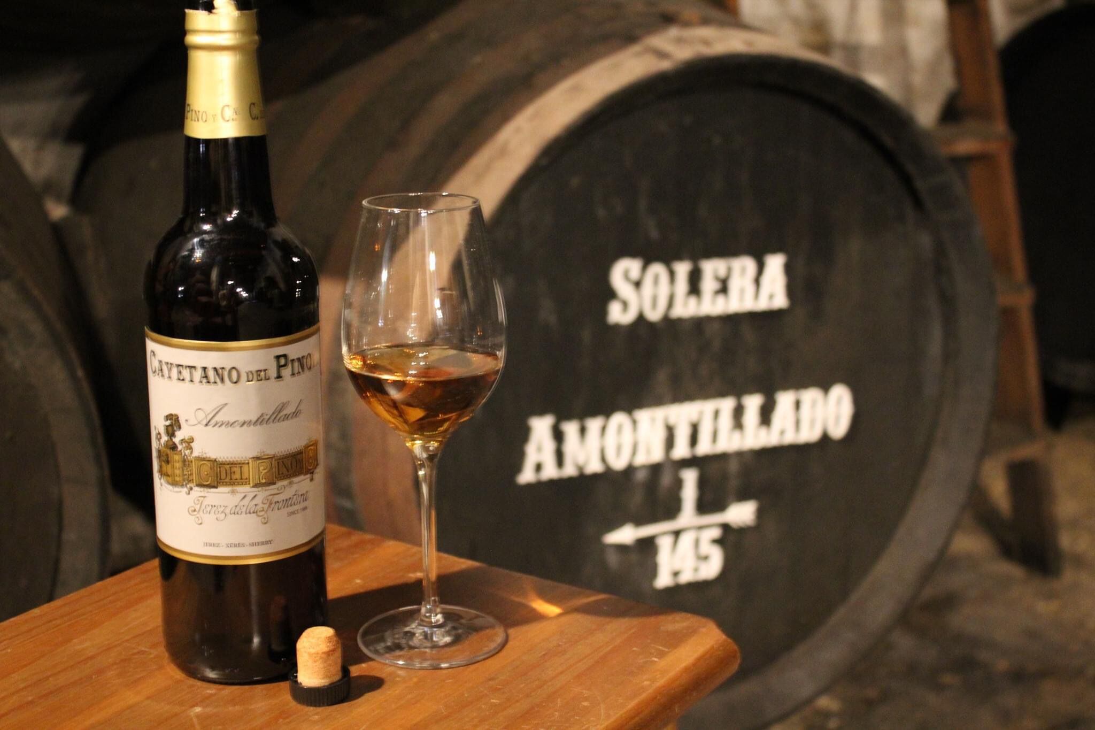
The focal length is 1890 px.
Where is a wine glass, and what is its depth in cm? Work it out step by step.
Location: (425, 383)
Opposite edges: (418, 193), (431, 666)
Size in pixels = √((431 − 418)² + (666 − 193)²) = 473 px
Actual size ≈ 22.4 cm
Depth = focal length × actual size ÷ size in pixels = 1890 × 22.4 ÷ 473 = 89.5 cm
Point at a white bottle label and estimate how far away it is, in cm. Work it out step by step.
Location: (237, 445)
Opposite edges: (230, 343), (241, 561)
Size in pixels = √((241 − 230)² + (561 − 343)²) = 218 px
Actual size ≈ 10.0 cm
Depth = focal length × actual size ÷ size in pixels = 1890 × 10.0 ÷ 218 = 86.7 cm
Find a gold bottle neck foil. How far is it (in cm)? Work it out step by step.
Location: (222, 75)
Opposite edges: (219, 4), (224, 137)
Size in pixels = √((224 − 219)² + (137 − 4)²) = 133 px
Actual size ≈ 6.0 cm
Depth = focal length × actual size ÷ size in pixels = 1890 × 6.0 ÷ 133 = 85.3 cm
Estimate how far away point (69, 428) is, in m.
1.226
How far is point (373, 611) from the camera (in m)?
0.966
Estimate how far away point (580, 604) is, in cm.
97.6
